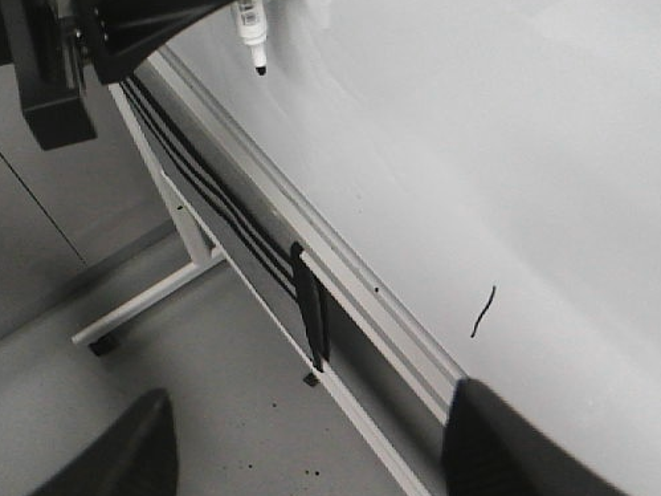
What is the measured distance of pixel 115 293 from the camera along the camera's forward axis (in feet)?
4.57

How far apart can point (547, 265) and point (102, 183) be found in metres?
1.04

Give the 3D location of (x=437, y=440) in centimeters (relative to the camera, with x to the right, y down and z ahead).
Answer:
(9.8, 17.6, 59.5)

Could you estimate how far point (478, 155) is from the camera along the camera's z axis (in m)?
0.24

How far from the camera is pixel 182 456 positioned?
121.7cm

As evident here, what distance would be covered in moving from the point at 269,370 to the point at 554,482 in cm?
124.3

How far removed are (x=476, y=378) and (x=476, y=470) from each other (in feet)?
0.89

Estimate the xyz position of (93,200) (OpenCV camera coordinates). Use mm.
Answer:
(-434, -86, 1181)

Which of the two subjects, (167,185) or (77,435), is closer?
(167,185)

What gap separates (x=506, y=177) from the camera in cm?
23.5

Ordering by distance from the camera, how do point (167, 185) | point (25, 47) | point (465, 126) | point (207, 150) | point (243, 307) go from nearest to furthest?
point (25, 47), point (465, 126), point (207, 150), point (167, 185), point (243, 307)

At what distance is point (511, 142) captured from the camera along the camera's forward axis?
0.22 metres

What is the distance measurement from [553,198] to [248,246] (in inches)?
19.19

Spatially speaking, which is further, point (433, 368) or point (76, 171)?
point (76, 171)

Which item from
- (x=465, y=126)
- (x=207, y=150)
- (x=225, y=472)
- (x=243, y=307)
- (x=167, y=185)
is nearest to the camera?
(x=465, y=126)

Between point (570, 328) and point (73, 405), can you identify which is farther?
point (73, 405)

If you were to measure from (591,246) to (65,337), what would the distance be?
4.337 ft

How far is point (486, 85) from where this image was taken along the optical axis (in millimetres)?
217

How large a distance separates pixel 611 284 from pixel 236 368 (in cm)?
114.0

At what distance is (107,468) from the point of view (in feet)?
0.27

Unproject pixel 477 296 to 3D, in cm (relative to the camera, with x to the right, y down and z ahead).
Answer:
(6.8, 2.3, 30.4)

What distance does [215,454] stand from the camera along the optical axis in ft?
3.99

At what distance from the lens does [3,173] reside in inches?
39.45
